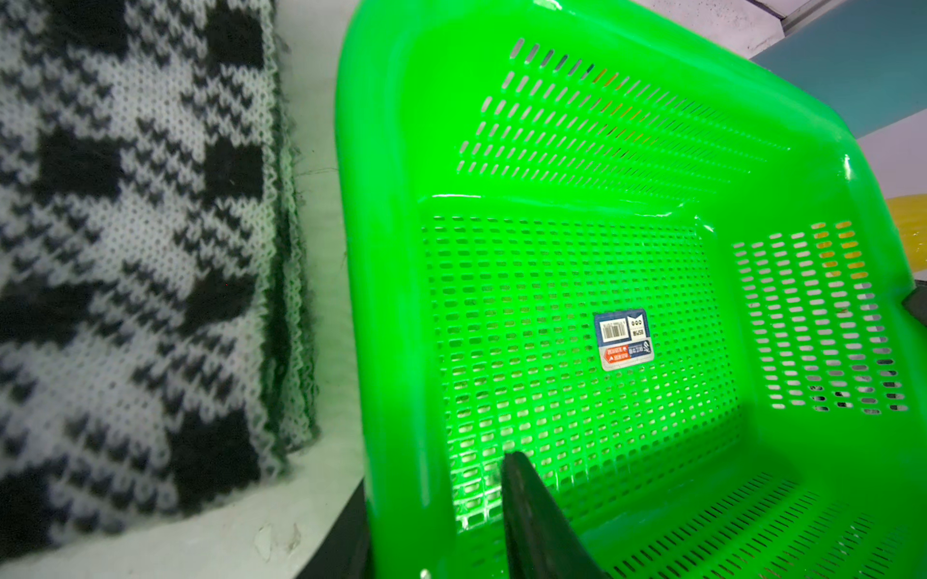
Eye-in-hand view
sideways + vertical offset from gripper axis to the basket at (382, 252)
1.7 cm left and 6.1 cm up to line up with the basket at (382, 252).

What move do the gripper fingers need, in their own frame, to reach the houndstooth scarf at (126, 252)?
9.4 cm left, 5.5 cm up and 2.3 cm forward in the gripper frame.

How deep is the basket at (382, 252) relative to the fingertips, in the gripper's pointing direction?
Around 0.7 cm forward.

